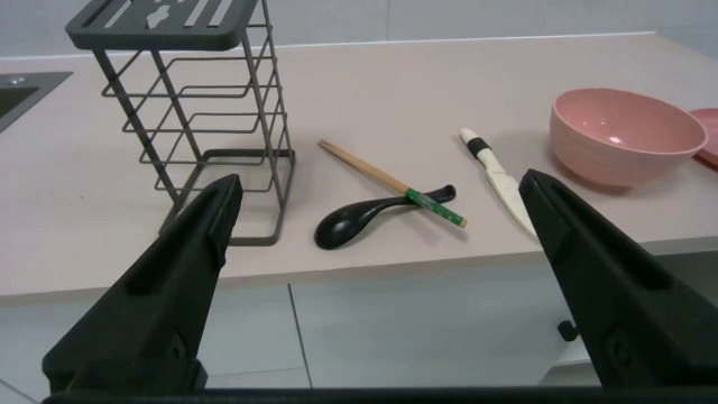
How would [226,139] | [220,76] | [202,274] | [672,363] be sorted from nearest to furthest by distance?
[672,363] → [202,274] → [226,139] → [220,76]

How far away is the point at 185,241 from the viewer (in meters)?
0.095

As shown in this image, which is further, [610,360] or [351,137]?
[351,137]

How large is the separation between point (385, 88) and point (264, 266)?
1.334ft

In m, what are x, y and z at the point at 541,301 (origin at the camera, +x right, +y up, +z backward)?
(0.222, -0.115, -0.436)

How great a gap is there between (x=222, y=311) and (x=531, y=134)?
0.459 m

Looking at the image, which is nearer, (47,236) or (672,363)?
(672,363)

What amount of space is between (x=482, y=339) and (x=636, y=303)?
1.513ft

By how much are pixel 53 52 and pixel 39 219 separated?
56.2 centimetres

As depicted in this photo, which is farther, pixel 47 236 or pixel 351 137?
pixel 351 137

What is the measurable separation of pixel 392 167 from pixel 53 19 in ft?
2.544

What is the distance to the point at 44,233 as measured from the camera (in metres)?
0.380

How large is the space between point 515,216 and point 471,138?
0.142 metres

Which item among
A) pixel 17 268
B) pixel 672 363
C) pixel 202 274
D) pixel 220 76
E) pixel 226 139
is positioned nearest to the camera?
pixel 672 363

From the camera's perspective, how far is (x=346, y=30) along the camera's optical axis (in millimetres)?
773

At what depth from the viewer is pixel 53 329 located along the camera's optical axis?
386mm

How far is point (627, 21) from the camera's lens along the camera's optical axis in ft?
2.676

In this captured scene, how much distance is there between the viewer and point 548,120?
21.32 inches

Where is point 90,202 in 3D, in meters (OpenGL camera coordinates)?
(-0.303, 0.004, -0.416)

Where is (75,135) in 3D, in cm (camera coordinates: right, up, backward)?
(-40.3, 10.2, -52.5)

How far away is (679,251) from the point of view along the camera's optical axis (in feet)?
1.201

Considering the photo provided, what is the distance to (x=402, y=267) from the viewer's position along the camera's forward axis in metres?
0.344

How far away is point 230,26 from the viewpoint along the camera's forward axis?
24.0cm
